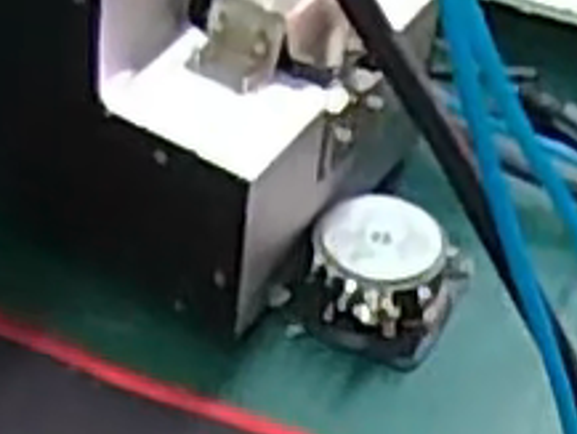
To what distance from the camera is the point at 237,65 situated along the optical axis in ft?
1.682

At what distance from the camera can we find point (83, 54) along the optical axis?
1.595 ft

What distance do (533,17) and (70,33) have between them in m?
0.227

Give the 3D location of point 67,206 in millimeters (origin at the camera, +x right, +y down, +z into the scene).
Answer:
(-72, -4, 532)

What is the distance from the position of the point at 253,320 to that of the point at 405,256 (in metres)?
0.053

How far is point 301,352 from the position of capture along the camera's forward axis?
538mm

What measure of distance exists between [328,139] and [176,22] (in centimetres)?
6.3

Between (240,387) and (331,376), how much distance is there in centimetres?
3.0

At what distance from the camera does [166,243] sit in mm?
515

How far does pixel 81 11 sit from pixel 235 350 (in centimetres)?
12.7

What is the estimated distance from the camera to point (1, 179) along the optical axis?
0.543 metres

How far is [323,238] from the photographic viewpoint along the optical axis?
534 mm

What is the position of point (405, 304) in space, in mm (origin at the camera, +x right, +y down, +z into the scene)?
(37, 28, 531)

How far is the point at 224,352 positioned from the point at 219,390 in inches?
0.49

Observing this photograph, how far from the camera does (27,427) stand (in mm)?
495

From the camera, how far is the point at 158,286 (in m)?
0.529

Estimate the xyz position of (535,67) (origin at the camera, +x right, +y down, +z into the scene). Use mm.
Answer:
(94, -57, 645)

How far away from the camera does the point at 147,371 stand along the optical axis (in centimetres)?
54.1
